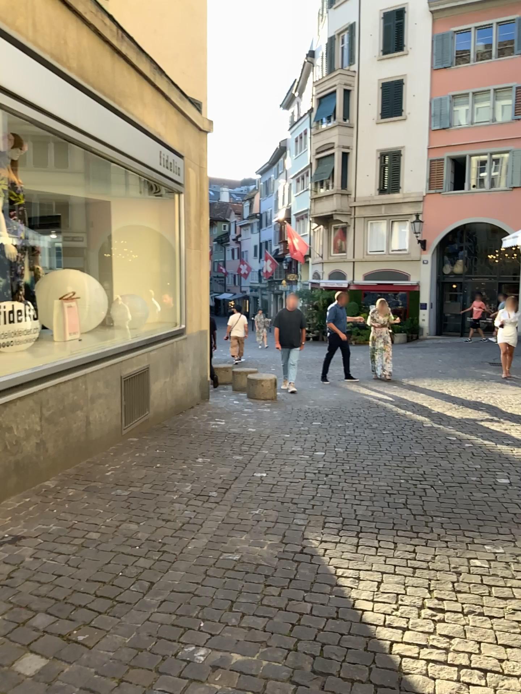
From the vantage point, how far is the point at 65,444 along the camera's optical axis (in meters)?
4.59

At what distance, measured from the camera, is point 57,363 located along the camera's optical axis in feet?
14.6

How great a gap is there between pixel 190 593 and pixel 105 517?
1.09 metres

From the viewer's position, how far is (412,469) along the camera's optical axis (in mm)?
4859

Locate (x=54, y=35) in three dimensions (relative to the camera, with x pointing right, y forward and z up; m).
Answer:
(-1.54, 4.34, 2.28)

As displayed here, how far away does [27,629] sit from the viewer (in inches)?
92.1

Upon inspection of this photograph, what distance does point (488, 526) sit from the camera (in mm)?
3670

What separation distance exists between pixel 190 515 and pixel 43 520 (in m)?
0.89

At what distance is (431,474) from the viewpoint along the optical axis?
4.70 metres

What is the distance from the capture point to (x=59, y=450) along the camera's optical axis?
178 inches

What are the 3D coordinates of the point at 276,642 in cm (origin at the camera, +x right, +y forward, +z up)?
(7, 234, -122)

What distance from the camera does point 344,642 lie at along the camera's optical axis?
2.35 meters

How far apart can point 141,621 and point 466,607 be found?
1467 millimetres

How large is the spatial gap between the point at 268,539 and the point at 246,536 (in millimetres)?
132

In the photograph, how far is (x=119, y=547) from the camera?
3.19 metres

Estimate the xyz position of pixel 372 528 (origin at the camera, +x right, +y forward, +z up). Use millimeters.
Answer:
(699, 3607, -1179)
